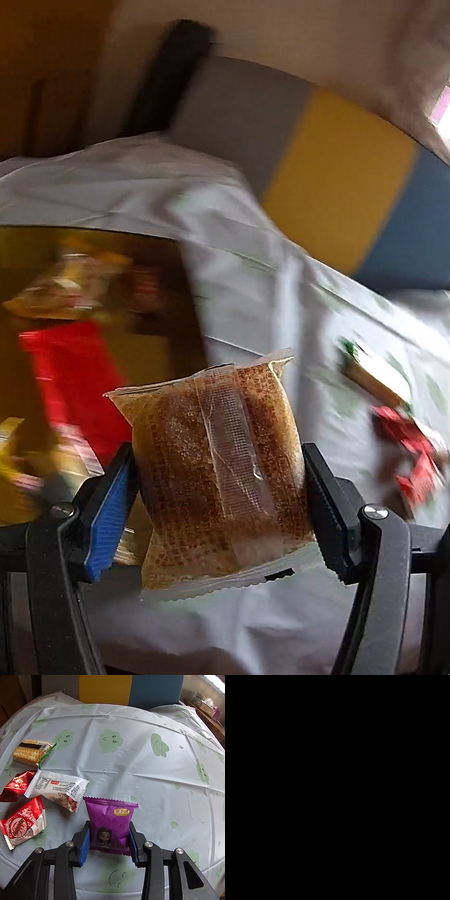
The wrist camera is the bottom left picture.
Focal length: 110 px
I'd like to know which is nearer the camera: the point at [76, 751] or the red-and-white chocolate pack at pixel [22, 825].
The red-and-white chocolate pack at pixel [22, 825] is closer.
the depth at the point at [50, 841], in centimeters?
Its depth is about 10.4 centimeters.
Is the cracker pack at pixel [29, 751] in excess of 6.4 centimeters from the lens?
Yes.
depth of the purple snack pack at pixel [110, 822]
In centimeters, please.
That's 9.0 centimeters.
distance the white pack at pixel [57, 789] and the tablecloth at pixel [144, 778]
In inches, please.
They're about 4.7 inches apart.
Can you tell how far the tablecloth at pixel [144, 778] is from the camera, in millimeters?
It's 153 millimeters away.
